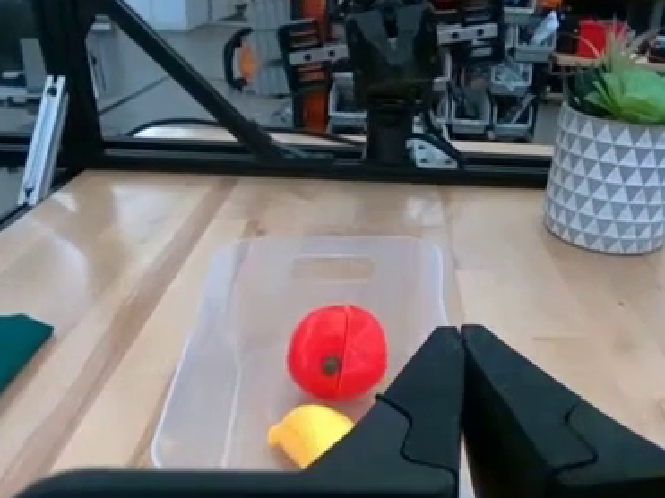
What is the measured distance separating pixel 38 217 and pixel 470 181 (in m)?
0.47

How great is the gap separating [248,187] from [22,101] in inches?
109.18

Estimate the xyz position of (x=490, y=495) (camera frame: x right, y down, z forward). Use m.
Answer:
(0.022, 0.034, 0.079)

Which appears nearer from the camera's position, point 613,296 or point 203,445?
point 203,445

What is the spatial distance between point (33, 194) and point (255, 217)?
232mm

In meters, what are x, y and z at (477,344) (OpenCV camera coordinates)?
(0.023, 0.015, 0.091)

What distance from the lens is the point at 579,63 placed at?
2.12 metres

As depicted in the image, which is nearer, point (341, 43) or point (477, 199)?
point (341, 43)

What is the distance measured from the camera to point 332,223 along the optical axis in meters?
0.59

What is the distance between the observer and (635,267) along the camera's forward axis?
1.687 feet

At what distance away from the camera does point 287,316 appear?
44.4 centimetres

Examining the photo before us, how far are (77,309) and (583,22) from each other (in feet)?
7.27

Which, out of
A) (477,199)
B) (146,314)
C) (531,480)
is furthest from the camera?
(477,199)

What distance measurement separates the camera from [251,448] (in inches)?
12.93

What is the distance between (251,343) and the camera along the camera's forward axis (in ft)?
1.36

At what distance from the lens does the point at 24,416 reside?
1.164ft

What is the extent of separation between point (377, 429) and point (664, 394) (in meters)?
0.37

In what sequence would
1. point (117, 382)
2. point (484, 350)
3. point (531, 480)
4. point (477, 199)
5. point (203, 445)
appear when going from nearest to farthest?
point (531, 480)
point (484, 350)
point (203, 445)
point (117, 382)
point (477, 199)

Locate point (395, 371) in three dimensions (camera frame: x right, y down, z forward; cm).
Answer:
(4.3, 8.2, 38.7)

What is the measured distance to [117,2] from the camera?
640mm

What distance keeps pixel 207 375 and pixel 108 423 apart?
0.207 ft

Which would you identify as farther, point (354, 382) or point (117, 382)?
point (117, 382)

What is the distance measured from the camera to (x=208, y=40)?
184.66 inches
